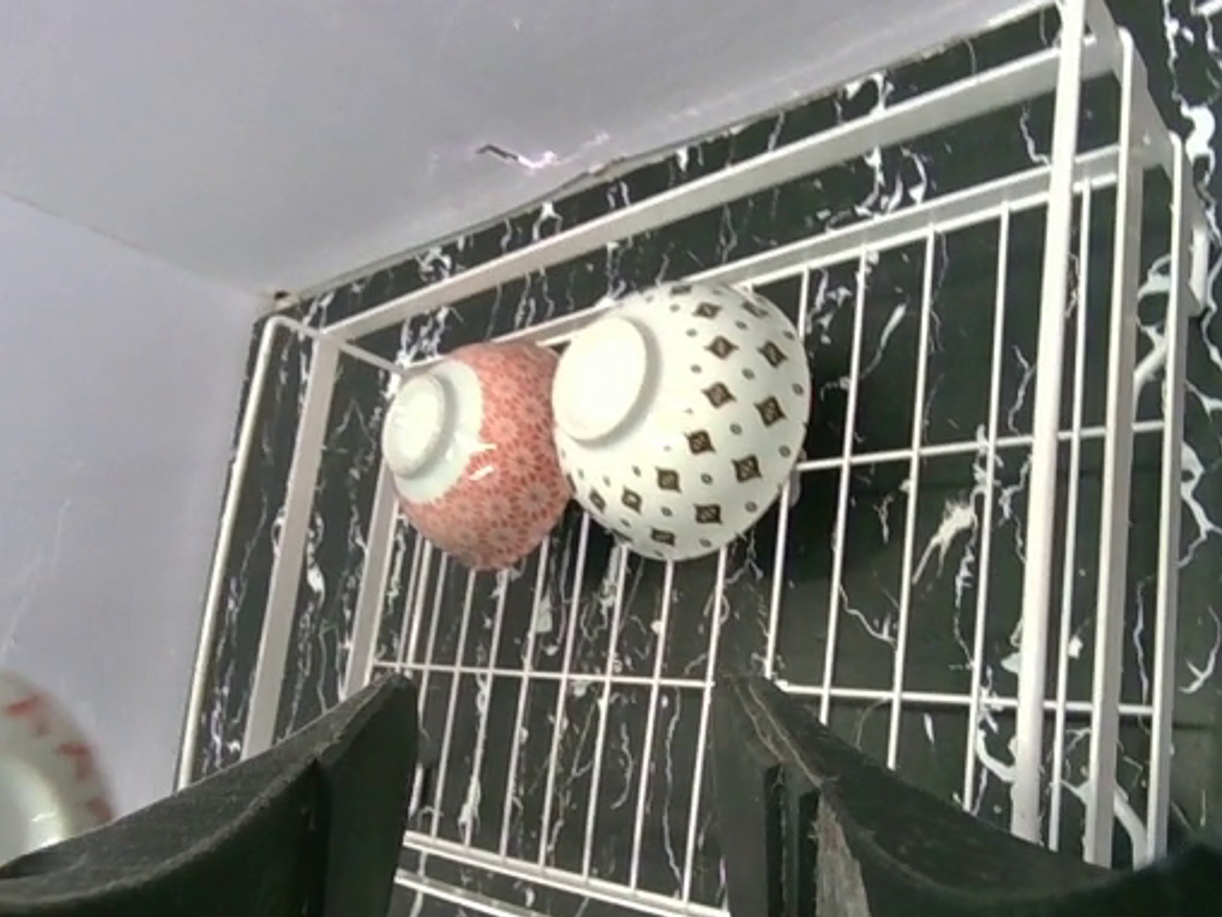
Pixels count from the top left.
Considering only the image's vertical axis, to reach the white bowl at (x=680, y=394), which way does the dish rack at (x=543, y=841) need to move?

up

Does the white bowl at (x=680, y=394) measure under 2 in across? Answer yes or no.

no

